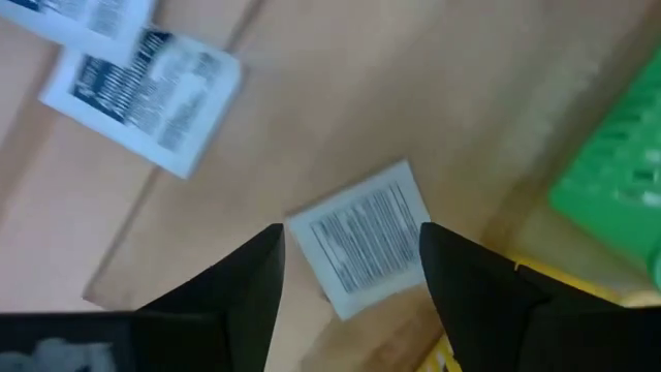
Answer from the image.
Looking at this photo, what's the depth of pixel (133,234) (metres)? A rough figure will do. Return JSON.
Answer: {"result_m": 0.12}
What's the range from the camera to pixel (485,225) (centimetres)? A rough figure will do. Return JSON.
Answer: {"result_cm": 14}
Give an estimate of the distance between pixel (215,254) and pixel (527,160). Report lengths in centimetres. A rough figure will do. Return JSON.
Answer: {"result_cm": 13}
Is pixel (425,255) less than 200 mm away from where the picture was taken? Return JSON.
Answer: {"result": true}
